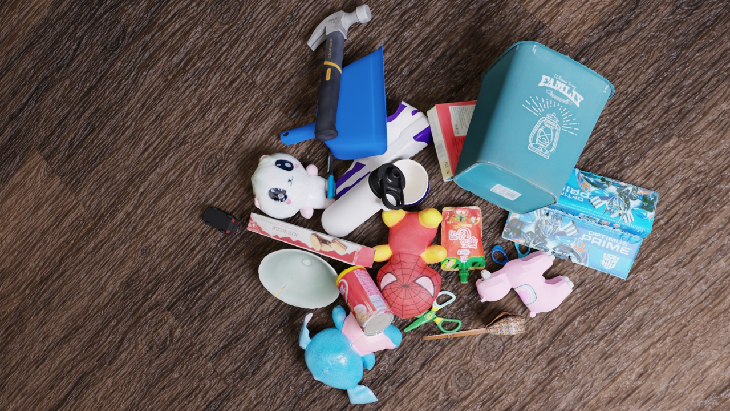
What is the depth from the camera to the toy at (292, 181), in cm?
109.1
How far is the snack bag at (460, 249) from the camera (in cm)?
103.7
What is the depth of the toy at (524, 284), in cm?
98.2
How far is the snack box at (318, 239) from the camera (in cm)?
104.0
